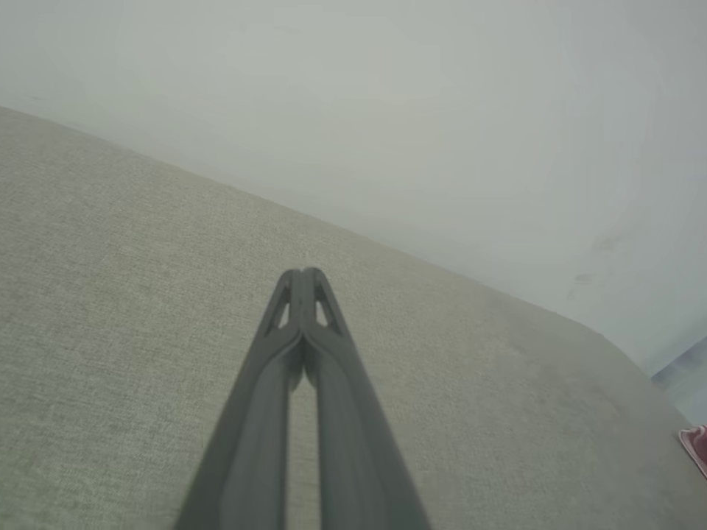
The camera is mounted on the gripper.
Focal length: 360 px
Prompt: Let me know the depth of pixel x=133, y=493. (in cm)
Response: About 15.3 centimetres.

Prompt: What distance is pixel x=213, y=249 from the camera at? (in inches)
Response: Maybe 11.9 inches.

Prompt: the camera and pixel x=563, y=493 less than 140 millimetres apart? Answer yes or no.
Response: no

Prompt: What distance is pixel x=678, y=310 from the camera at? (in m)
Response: 0.967 metres, roughly.

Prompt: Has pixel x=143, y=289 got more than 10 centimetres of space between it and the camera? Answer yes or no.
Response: yes

